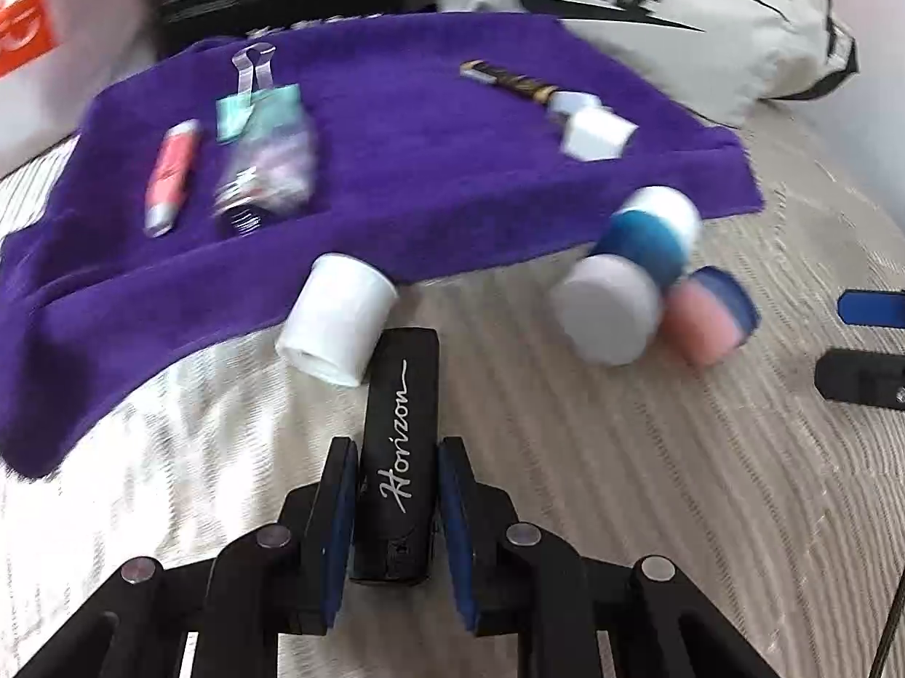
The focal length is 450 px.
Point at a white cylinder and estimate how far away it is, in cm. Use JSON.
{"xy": [338, 318], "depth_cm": 13.0}
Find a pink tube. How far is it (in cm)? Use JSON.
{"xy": [173, 175], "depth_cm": 18.8}
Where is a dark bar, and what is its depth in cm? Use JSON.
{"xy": [511, 81], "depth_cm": 24.4}
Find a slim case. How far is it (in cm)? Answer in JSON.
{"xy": [402, 437], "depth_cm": 12.0}
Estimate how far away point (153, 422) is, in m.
0.138
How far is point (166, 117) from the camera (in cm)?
23.1
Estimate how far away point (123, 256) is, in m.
0.169
